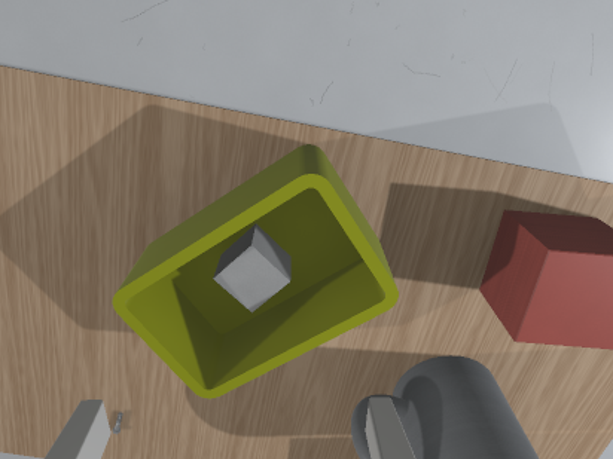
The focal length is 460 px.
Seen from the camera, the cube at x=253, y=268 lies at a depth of 0.225 metres.
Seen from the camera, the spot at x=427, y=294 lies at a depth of 0.268 metres.
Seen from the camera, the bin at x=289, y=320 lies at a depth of 0.243 metres.
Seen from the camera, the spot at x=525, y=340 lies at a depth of 0.222 metres.
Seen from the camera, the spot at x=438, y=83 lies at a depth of 0.224 metres.
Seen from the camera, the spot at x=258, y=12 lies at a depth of 0.211 metres.
